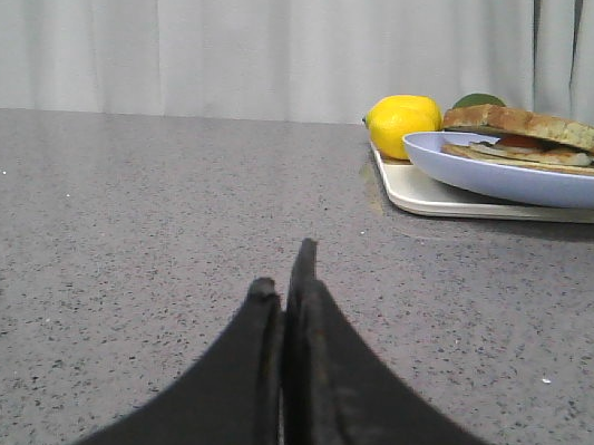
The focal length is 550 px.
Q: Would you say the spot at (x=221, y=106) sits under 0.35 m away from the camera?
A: no
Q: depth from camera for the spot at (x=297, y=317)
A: The range from the camera to the spot at (x=297, y=317) is 0.106 m.
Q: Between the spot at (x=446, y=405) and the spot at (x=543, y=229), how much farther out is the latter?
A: Subtracting the depth of the spot at (x=446, y=405) from that of the spot at (x=543, y=229) gives 0.193 m.
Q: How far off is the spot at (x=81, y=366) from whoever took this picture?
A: The range from the camera to the spot at (x=81, y=366) is 0.262 m.
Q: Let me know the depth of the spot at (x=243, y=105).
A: The scene depth at the spot at (x=243, y=105) is 0.774 m.
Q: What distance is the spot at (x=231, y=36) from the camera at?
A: From where the picture was taken, the spot at (x=231, y=36) is about 0.734 m away.
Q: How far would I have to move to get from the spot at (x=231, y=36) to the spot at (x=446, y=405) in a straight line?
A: distance from the spot at (x=231, y=36) to the spot at (x=446, y=405) is roughly 0.610 m
